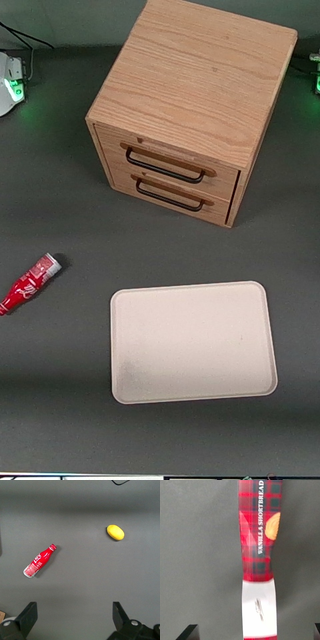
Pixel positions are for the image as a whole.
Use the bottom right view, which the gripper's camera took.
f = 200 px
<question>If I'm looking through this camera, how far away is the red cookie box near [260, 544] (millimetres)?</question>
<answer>roughly 198 mm</answer>
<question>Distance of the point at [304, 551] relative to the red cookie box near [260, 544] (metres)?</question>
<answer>roughly 0.128 m</answer>
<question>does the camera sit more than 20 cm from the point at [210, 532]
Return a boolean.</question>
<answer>true</answer>
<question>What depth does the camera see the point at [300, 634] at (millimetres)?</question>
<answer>roughly 347 mm</answer>
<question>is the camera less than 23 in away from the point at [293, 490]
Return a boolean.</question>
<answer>true</answer>
